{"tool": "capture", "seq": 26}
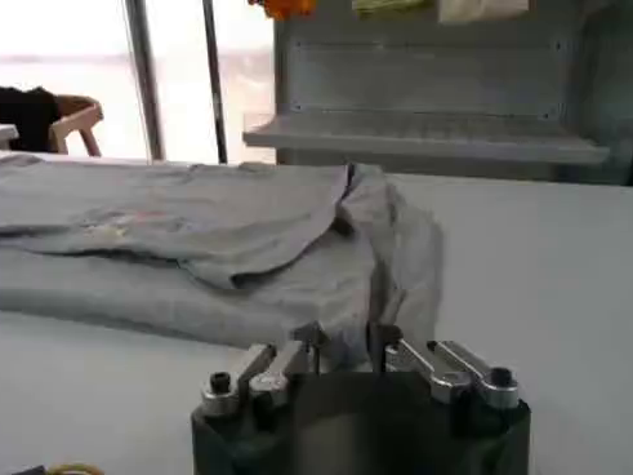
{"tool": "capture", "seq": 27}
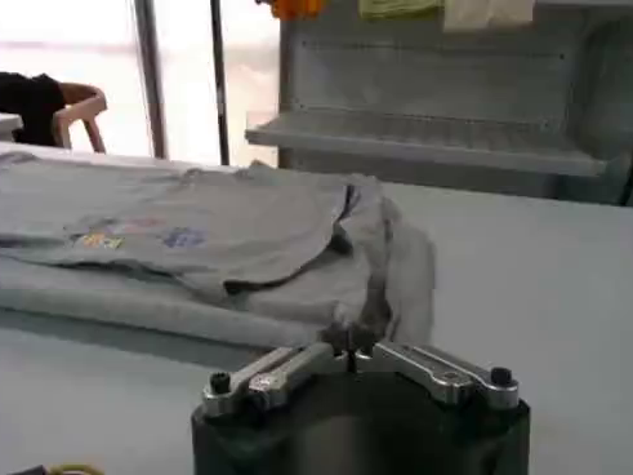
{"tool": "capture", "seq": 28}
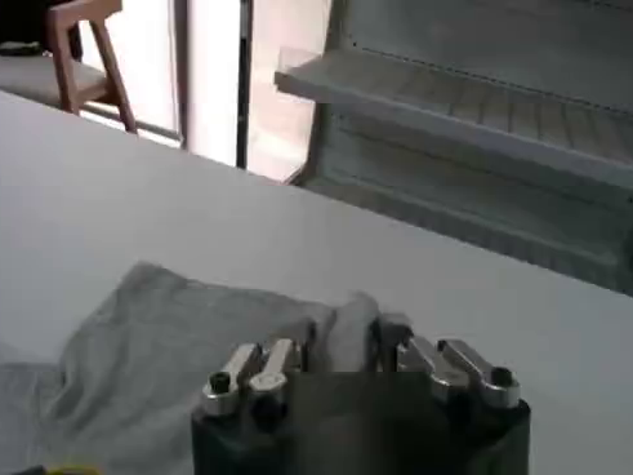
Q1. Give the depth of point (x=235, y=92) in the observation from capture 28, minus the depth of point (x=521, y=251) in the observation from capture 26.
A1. 131 cm

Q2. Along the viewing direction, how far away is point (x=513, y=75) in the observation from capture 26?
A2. ~126 cm

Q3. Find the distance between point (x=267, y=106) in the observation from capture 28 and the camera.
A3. ~139 cm

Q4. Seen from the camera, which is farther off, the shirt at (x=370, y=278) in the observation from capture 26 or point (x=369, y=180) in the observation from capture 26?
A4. Point (x=369, y=180) in the observation from capture 26

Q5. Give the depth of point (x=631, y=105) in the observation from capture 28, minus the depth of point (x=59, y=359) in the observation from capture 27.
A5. 68 cm

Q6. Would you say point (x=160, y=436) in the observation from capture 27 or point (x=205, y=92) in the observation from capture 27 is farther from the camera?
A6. Point (x=205, y=92) in the observation from capture 27

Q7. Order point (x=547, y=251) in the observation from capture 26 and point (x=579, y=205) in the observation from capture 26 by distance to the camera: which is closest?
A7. Point (x=547, y=251) in the observation from capture 26

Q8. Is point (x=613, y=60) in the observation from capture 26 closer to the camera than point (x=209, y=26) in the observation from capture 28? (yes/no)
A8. Yes

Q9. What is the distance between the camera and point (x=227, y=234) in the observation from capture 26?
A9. ~35 cm

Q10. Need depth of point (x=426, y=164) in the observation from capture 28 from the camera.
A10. ~122 cm

